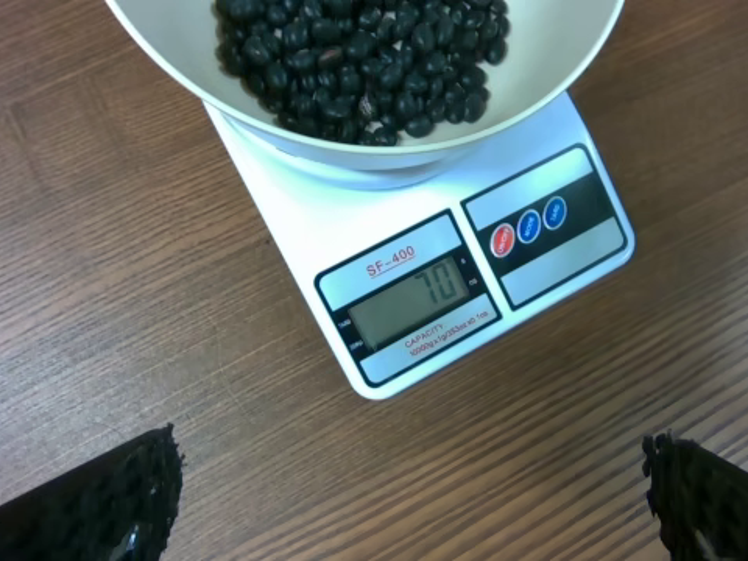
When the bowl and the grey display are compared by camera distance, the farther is the grey display.
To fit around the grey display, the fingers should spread 2 centimetres.
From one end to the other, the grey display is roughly 5 centimetres.
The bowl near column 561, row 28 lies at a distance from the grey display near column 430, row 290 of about 11 centimetres.
